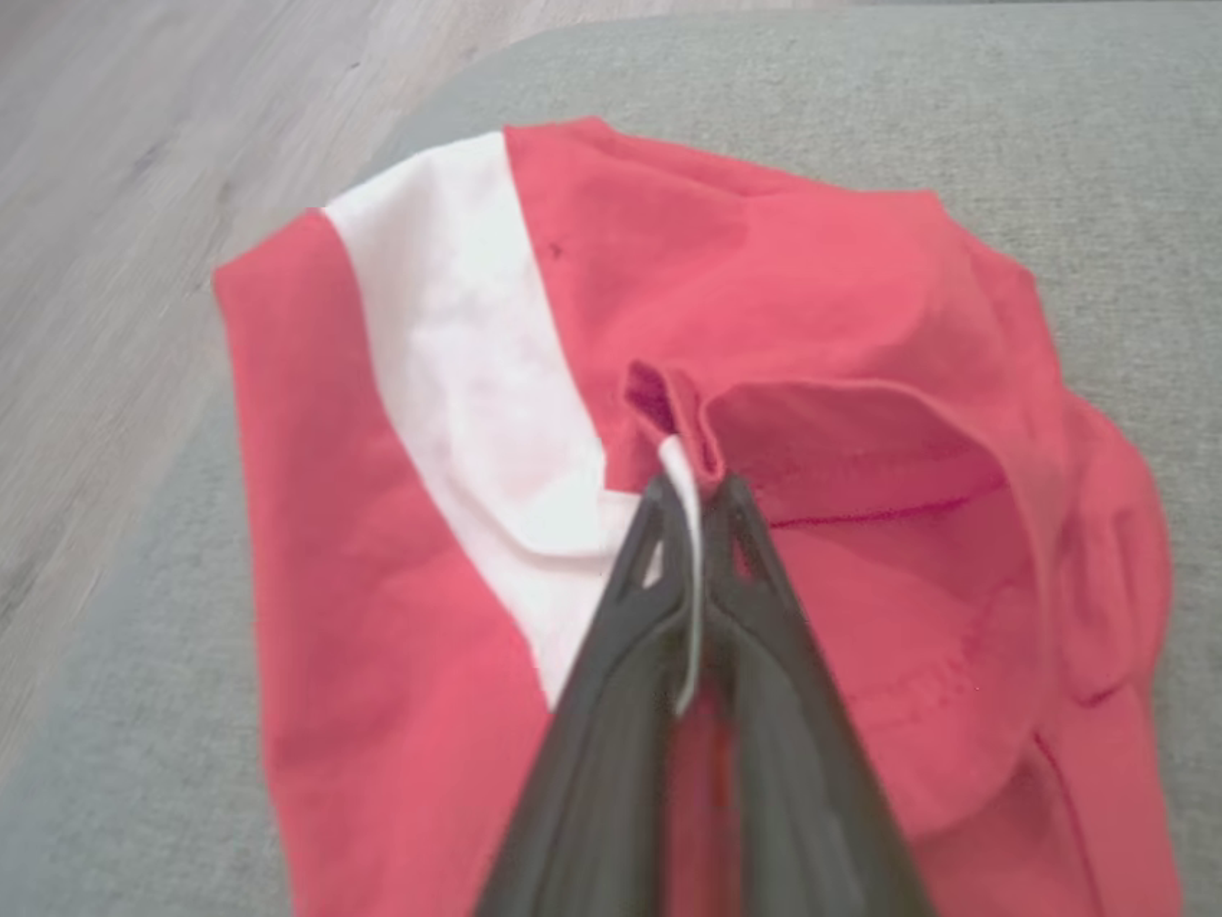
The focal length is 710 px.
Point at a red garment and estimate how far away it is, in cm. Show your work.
Location: (867, 304)
Endpoints: (249, 519), (1163, 519)
Size in the image = 1163 − 249 = 914 px
Physical size ≈ 15.1 cm
Distance from the camera = focal length × physical size ÷ size in the image = 710 × 15.1 ÷ 914 = 11.7 cm
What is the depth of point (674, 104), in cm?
22.9
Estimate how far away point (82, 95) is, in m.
1.012
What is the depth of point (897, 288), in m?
0.114
